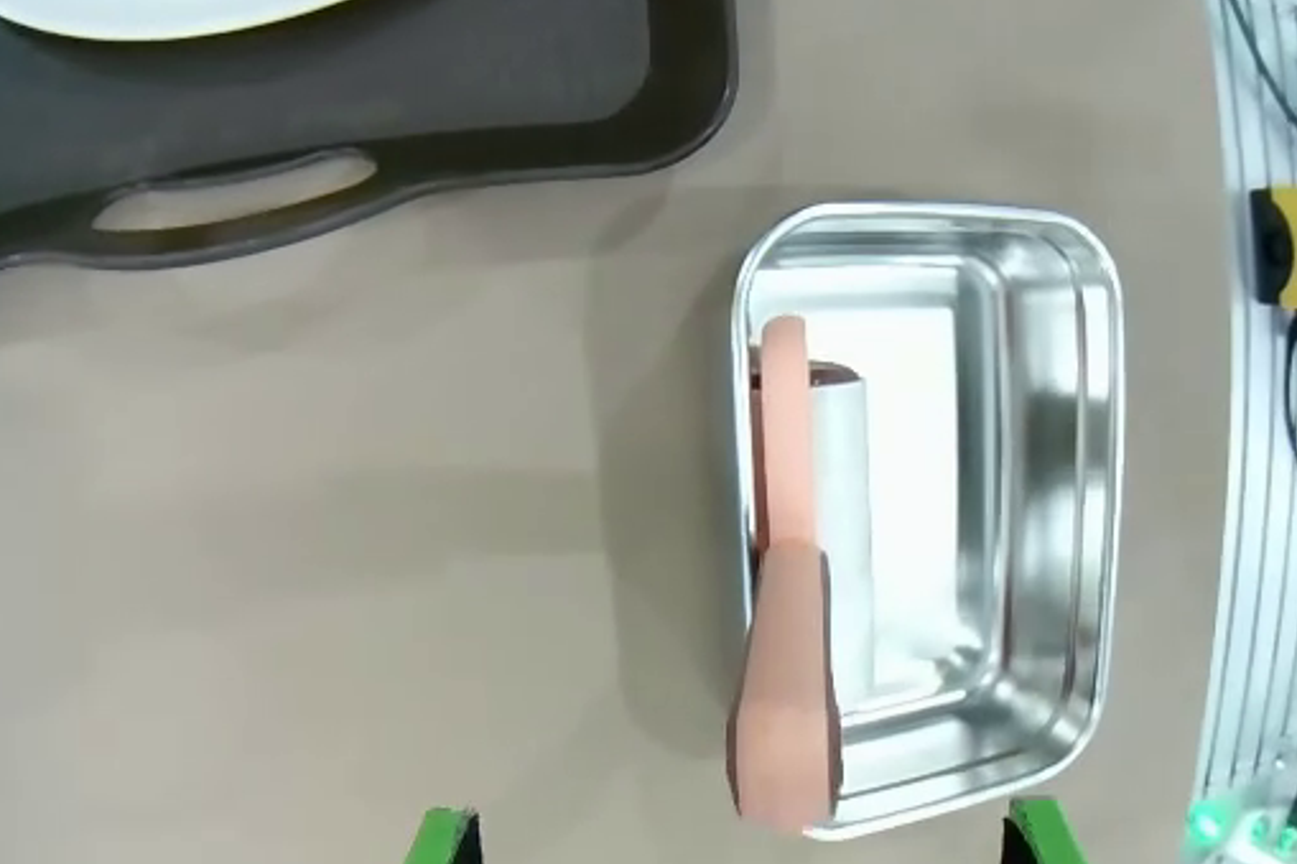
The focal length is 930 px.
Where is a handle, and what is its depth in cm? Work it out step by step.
Location: (783, 694)
Endpoints: (782, 317), (782, 832)
Span in pixels = 832 - 317 = 515 px
Real span: about 13.0 cm
Distance = focal length * real span / span in pixels = 930 * 13.0 / 515 = 23.5 cm
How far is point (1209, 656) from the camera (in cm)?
39.0
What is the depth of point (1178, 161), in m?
0.320
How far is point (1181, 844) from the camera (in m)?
0.420
